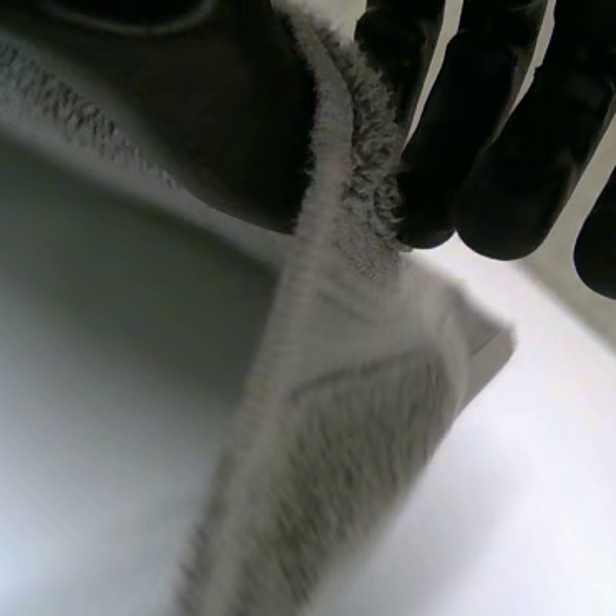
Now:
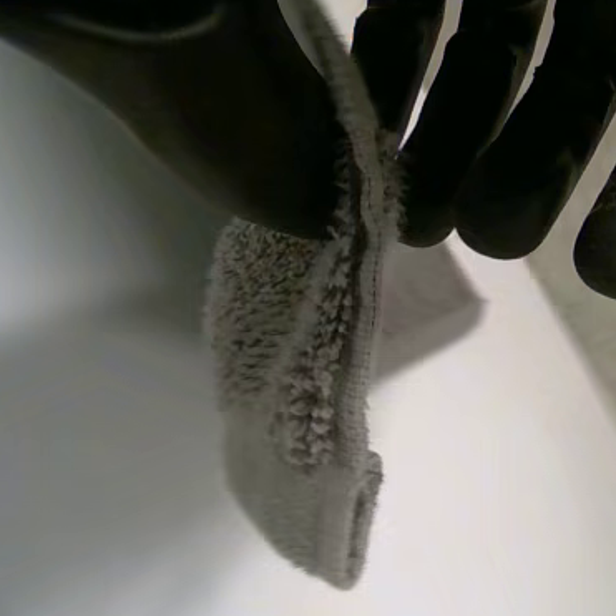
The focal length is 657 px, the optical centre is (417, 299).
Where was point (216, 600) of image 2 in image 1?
out of view
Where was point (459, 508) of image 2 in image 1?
out of view
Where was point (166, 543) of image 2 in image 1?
out of view
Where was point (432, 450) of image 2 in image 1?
out of view
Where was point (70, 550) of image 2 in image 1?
out of view
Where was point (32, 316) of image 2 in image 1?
out of view
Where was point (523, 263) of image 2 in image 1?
out of view
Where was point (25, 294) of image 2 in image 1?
out of view
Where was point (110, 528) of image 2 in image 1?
out of view
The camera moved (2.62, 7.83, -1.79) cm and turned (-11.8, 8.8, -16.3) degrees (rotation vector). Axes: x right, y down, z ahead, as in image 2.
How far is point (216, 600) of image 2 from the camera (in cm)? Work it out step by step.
Match in image 1: out of view, so can't triangulate
Depth by eye ≈ 20.4 cm
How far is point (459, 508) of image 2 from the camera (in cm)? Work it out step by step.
Match in image 1: out of view, so can't triangulate
Depth by eye ≈ 33.7 cm
